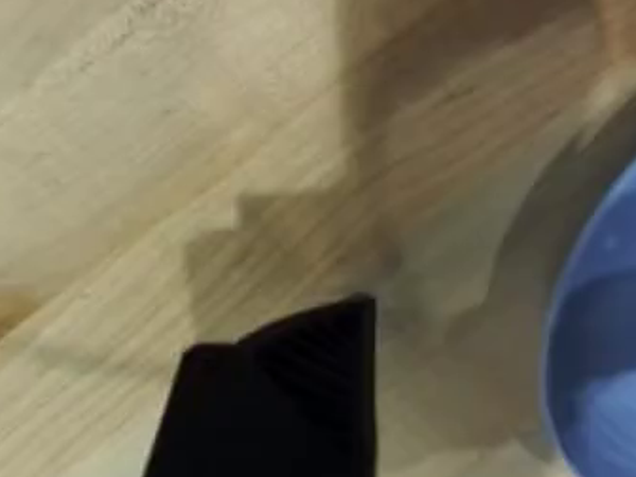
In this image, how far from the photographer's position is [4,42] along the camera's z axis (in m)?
0.183

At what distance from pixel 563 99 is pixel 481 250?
0.051m

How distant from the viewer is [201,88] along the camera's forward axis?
18.9cm

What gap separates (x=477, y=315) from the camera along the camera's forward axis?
220 mm

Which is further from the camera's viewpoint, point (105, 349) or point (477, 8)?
point (105, 349)

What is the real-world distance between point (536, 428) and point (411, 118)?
0.123m

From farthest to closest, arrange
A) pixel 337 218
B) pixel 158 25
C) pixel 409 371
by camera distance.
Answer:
pixel 409 371 → pixel 337 218 → pixel 158 25

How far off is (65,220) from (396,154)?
0.095 meters

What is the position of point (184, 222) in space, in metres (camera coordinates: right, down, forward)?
(-0.038, -0.004, 0.202)

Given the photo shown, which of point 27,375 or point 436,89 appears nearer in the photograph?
point 436,89

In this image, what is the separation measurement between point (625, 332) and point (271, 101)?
13.3 cm

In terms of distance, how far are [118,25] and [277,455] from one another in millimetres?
118

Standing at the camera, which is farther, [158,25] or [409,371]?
[409,371]

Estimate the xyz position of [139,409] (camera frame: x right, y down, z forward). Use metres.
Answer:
(-0.057, 0.055, 0.223)

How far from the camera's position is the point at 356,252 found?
0.209 meters

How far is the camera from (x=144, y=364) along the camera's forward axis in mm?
218

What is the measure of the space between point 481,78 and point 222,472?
0.129 metres

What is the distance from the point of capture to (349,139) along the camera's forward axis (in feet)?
0.645

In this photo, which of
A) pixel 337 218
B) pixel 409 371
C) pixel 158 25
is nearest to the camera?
pixel 158 25

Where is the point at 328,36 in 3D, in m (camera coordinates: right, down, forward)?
(0.003, -0.053, 0.187)

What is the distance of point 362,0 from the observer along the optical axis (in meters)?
0.184

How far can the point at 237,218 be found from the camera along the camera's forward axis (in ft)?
0.665

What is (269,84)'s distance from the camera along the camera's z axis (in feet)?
0.623
